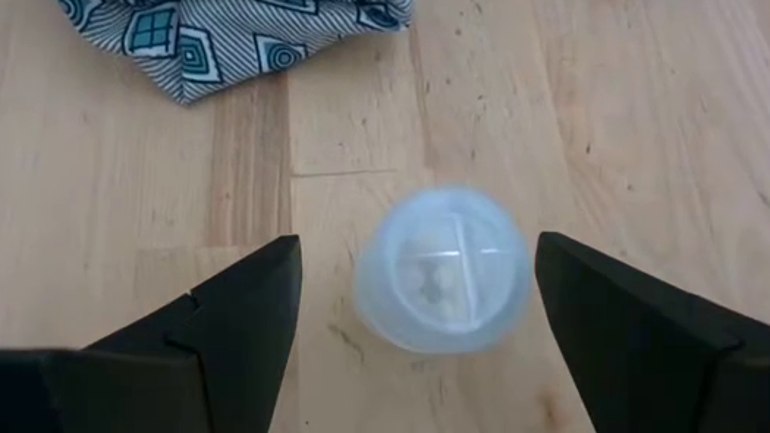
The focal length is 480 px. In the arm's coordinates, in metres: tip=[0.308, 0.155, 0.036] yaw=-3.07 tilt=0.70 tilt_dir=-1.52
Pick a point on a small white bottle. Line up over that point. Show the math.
Small white bottle: pixel (442, 269)
Going straight down, the gripper lands at: (417, 254)
Gap right in the image ≈ 0.003 m
Gap up in the image ≈ -0.006 m
Image right, in the arm's axes = (cos(yaw), sin(yaw)) = (cos(-3.07), sin(-3.07)) = (-0.997, -0.072)
Image up, in the arm's axes = (-sin(yaw), cos(yaw)) = (0.072, -0.997)
Move = gap right × image right + gap up × image up = 0.003 × (-0.997, -0.072) + (-0.006) × (0.072, -0.997) = (-0.003, 0.006) m
New position = tip + move = (0.308, 0.155) + (-0.003, 0.006) = (0.305, 0.161) m
Length of the move = √((-0.003)² + 0.006²) = 0.007 m
Lined up to begin with (within 0.02 m)? 0.007 < 0.02, so yes
